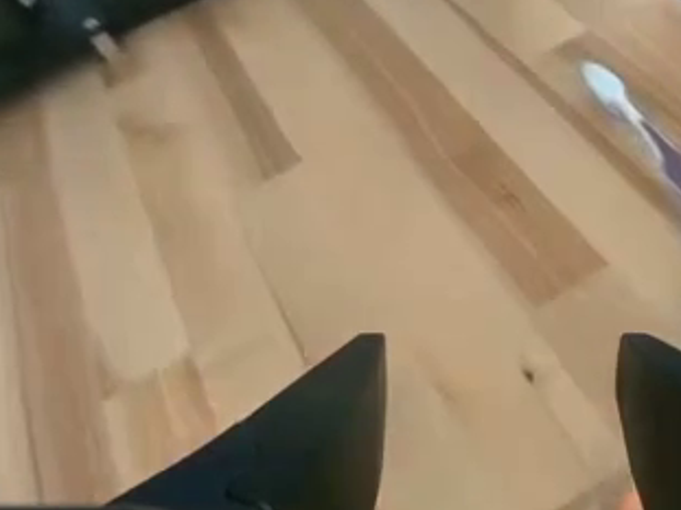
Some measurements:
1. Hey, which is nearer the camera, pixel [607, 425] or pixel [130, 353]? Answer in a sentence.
It's pixel [607, 425].
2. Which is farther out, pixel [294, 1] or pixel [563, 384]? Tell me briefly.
Farther: pixel [294, 1]
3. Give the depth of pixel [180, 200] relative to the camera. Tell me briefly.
Roughly 0.406 m.
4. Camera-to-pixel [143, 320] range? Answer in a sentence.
The depth is 0.362 m.
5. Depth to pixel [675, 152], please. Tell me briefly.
0.304 m.
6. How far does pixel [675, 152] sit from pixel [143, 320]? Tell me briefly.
Around 0.265 m, point to point.
